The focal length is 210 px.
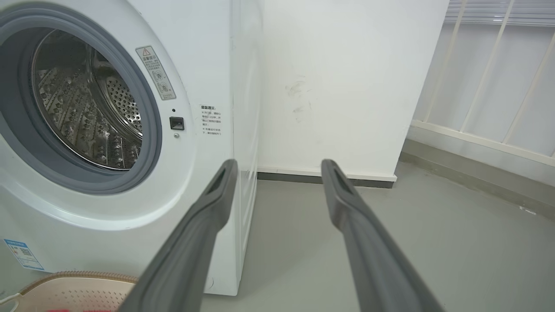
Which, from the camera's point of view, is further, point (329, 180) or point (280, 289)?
point (280, 289)

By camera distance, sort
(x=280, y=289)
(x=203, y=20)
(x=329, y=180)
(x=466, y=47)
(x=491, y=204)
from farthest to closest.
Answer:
1. (x=466, y=47)
2. (x=491, y=204)
3. (x=280, y=289)
4. (x=203, y=20)
5. (x=329, y=180)

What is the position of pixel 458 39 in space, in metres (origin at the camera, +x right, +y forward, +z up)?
(1.055, 1.210, 0.665)

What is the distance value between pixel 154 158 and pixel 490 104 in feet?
5.561

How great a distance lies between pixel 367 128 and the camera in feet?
3.213

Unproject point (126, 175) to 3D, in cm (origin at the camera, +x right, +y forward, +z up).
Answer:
(-29.5, 41.4, -4.4)

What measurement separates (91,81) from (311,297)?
94.0 centimetres

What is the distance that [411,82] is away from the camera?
0.890 m

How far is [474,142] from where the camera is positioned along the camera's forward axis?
1275mm

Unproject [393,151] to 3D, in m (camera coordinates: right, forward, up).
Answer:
(0.555, 1.024, 0.010)

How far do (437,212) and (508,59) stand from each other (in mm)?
942

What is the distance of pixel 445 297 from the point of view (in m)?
0.593

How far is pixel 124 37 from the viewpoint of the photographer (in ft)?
1.009

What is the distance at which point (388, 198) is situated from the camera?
1038 millimetres

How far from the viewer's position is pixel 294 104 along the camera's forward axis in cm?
94.5

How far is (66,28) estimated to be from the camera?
0.990ft

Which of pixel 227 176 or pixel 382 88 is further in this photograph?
pixel 382 88

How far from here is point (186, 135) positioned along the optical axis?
0.371 meters

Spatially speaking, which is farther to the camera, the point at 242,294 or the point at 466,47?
the point at 466,47

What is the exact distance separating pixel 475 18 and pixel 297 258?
1.527 metres

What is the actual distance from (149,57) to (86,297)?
54.1 centimetres

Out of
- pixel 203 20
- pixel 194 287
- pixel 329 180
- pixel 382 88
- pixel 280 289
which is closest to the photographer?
pixel 194 287

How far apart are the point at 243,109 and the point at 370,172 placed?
0.856 metres
